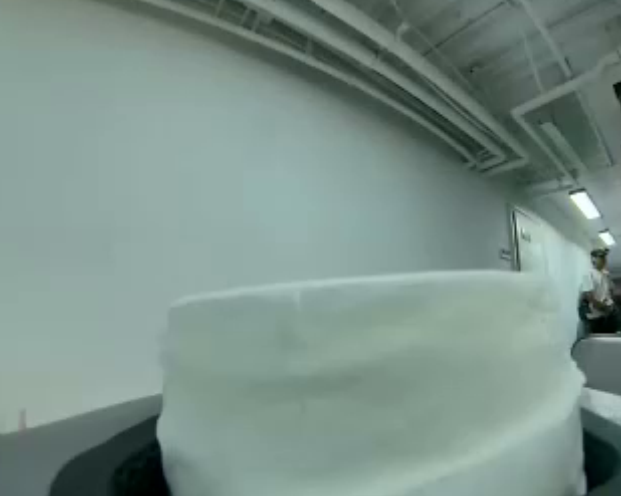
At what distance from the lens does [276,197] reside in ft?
5.081

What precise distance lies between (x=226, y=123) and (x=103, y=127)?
57.2cm

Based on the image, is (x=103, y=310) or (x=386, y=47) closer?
(x=103, y=310)

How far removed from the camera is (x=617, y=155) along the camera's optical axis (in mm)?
2301

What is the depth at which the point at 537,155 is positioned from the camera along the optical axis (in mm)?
2503

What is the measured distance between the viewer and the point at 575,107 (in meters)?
1.910

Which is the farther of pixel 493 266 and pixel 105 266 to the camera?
pixel 493 266

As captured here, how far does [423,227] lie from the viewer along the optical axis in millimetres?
2103

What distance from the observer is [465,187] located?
98.89 inches

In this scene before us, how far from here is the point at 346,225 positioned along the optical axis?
1.745 metres

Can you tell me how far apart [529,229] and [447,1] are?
2902 millimetres

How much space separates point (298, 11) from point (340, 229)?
3.951 feet

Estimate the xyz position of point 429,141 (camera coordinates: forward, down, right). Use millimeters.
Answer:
(2359, -921, 991)

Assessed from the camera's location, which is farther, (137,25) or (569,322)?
(569,322)

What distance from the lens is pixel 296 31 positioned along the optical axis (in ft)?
5.401

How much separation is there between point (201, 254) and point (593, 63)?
303.7cm

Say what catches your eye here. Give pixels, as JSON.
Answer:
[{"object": "new toilet paper roll", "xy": [372, 470]}]

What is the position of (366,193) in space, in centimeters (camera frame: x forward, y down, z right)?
(187.5, -34.6, 35.1)
